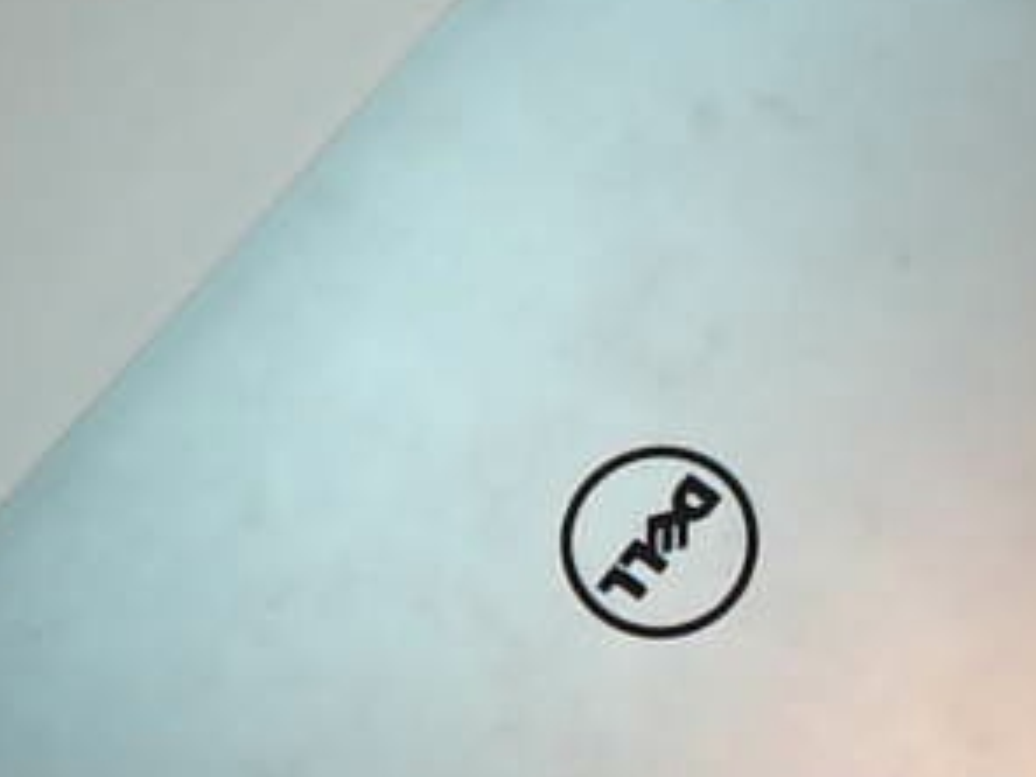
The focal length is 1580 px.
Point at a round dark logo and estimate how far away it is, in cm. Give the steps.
Location: (656, 533)
Edges: (561, 540), (757, 540)
Apparent size = 757 - 561 = 196 px
True size ≈ 4.0 cm
Depth = focal length × true size / apparent size = 1580 × 4.0 / 196 = 32.2 cm
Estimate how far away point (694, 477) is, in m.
0.32
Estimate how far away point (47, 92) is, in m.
0.38
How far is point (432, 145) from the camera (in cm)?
34.5
